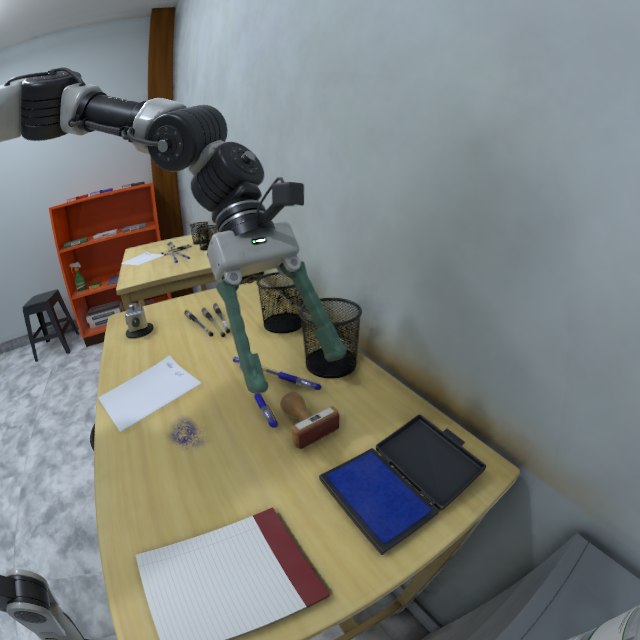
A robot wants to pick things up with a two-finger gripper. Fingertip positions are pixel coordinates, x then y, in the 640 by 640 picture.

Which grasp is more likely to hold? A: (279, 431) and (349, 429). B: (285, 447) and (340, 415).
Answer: B

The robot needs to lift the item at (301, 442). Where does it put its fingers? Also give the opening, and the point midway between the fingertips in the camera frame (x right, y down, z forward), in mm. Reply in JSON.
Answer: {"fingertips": [[286, 446], [345, 423]], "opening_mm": 78, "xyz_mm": [-4, 137, 359]}

